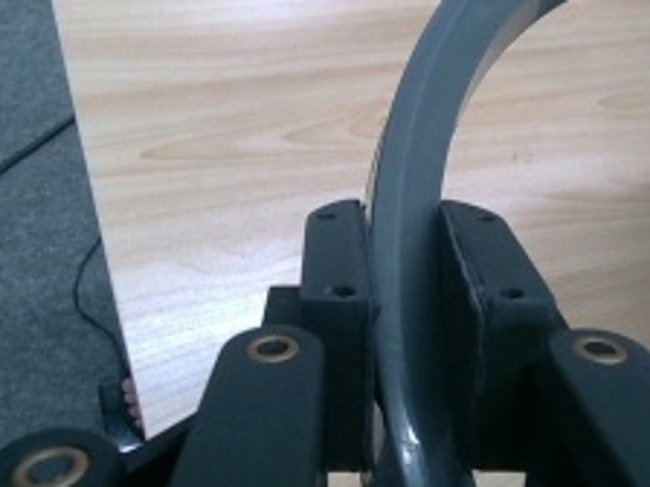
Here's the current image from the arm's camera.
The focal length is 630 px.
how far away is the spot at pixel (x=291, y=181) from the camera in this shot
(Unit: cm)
34.5 centimetres
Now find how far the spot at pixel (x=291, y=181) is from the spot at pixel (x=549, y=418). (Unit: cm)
27.9 centimetres
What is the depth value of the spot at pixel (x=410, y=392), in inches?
3.5 inches
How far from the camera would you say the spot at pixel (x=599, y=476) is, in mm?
60 millimetres
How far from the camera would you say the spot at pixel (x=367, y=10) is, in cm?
40.4 centimetres
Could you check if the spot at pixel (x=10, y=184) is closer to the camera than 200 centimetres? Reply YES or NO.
YES
